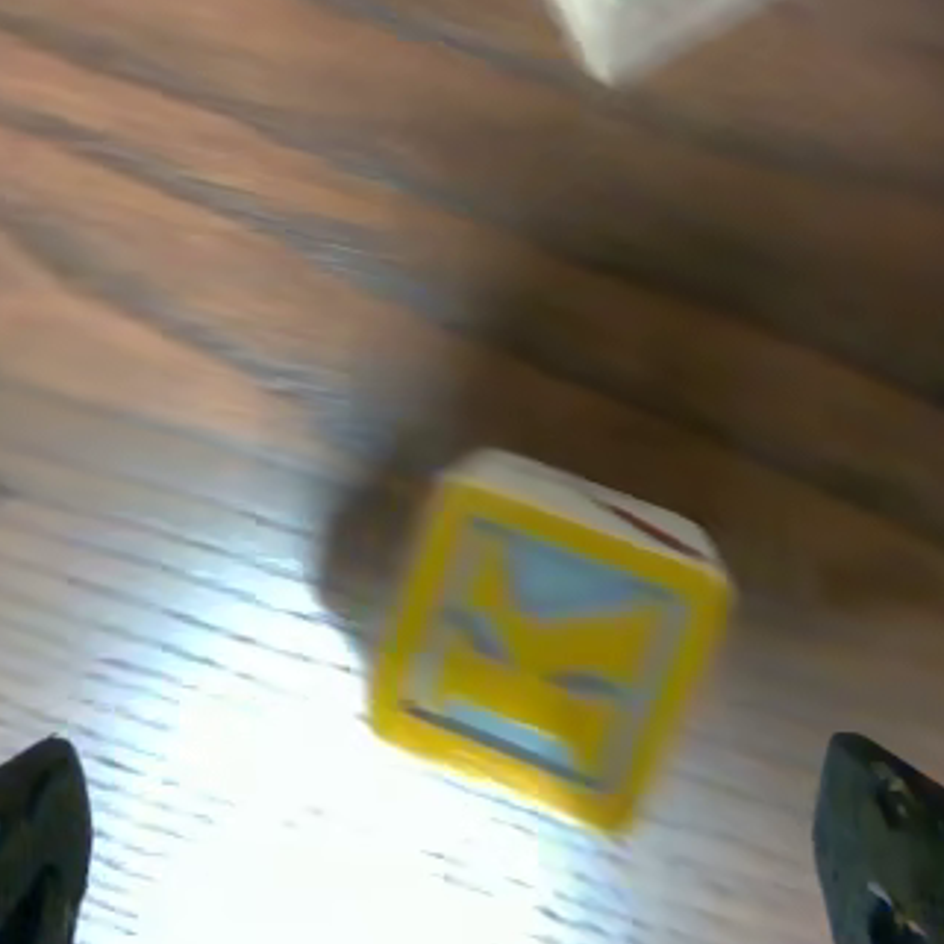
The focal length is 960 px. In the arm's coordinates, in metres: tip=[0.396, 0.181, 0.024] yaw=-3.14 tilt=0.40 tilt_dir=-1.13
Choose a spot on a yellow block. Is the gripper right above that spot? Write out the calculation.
Yellow block: pixel (566, 595)
Going straight down, the gripper lands at: (445, 795)
Gap right in the image ≈ 0.012 m
Gap up in the image ≈ 0.022 m
Image right, in the arm's axes = (cos(yaw), sin(yaw)) = (cos(-3.14), sin(-3.14)) = (-1.000, -0.002)
Image up, in the arm's axes = (-sin(yaw), cos(yaw)) = (0.002, -1.000)
Move = gap right × image right + gap up × image up = 0.012 × (-1.000, -0.002) + 0.022 × (0.002, -1.000) = (-0.012, -0.022) m
New position = tip + move = (0.396, 0.181) + (-0.012, -0.022) = (0.384, 0.159) m
Distance to move = √((-0.012)² + (-0.022)²) = 0.025 m
Lined up (within 0.02 m)? 0.025 ≥ 0.02, so no
